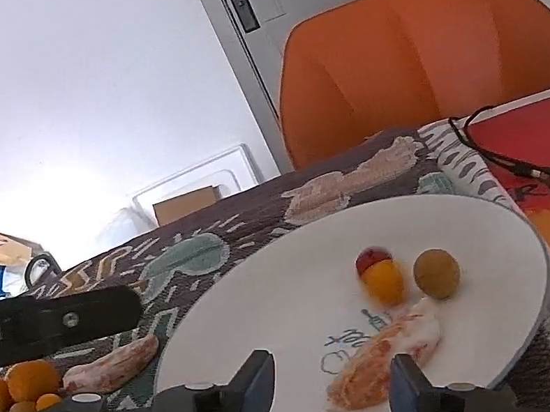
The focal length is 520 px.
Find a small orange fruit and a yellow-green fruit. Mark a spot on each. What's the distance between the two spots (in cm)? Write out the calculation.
Small orange fruit: at (382, 281), depth ≈ 28.3 cm
Yellow-green fruit: at (437, 272), depth ≈ 26.7 cm
Difference in the image plane ≈ 2.8 cm
Depth difference = 28.3 - 26.7 = 1.6 cm
Straight-line distance = sqrt(difference in the image plane^2 + depth difference^2) = sqrt(2.8^2 + 1.6^2) = 3.2 cm
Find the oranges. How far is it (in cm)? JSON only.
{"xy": [32, 379], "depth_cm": 33.8}
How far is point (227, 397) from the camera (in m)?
0.098
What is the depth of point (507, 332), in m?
0.202
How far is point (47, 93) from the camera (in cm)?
164.3
